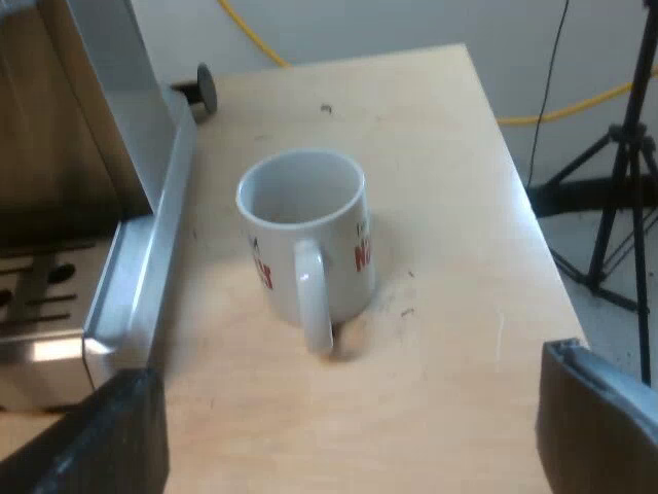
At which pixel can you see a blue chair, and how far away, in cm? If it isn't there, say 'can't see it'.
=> can't see it
Find a white mug and give the pixel. If it isn't there, say 'can't see it'.
=> (305, 237)
I need to know which of point (609, 406) and point (162, 58) is farther from the camera.
=> point (162, 58)
Can you tell how far point (498, 144) is from the camera (cm)? Just the number.
=> 55.4
How far from the camera would you say the tripod is (cm)? Just the number. If it isn't there, say 'can't see it'.
=> 120.4
